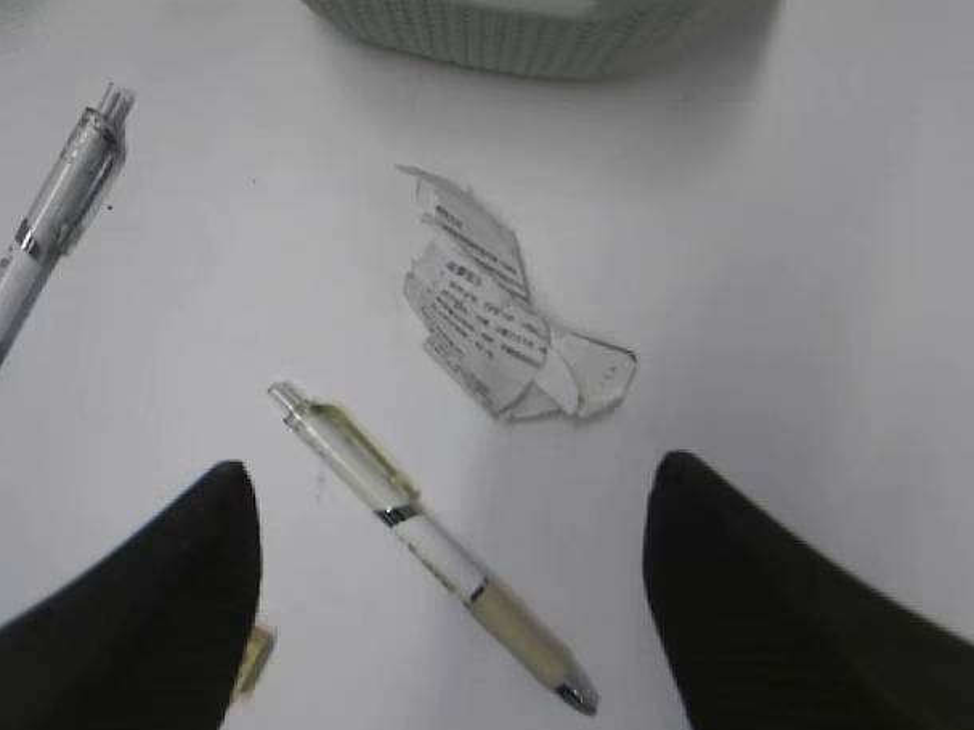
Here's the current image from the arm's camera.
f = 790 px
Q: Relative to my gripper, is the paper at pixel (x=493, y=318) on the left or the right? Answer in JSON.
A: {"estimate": "right"}
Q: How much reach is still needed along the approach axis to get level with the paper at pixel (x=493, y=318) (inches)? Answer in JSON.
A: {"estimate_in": 4.4}
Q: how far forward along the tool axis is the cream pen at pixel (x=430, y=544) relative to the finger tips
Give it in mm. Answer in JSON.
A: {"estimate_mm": 104}
